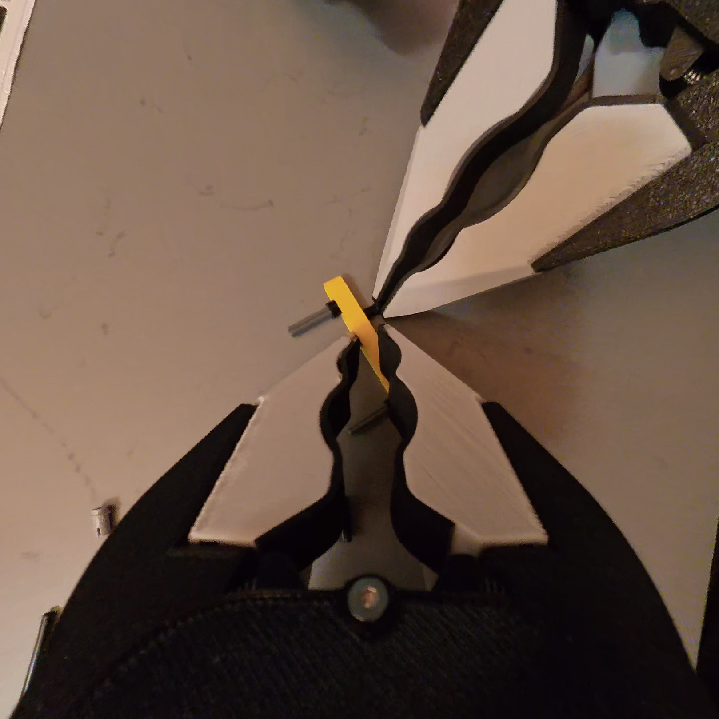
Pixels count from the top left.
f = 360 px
1. depth check: pixel (x=209, y=306) beyond pixel (x=232, y=430)?
(1) Yes (2) No
(1) Yes
2. Tell me the distance between the camera and pixel (x=388, y=517).
(1) 36.1 cm (2) 22.7 cm (3) 57.5 cm (4) 14.3 cm
(4) 14.3 cm
3. Relative to the camera, is pixel (x=363, y=408) farther off than pixel (x=639, y=176)?
(1) No (2) Yes
(2) Yes
4. How far off is pixel (x=363, y=408) from pixel (x=639, y=176)?
(1) 3.0 cm (2) 4.7 cm (3) 11.3 cm (4) 7.3 cm
(3) 11.3 cm
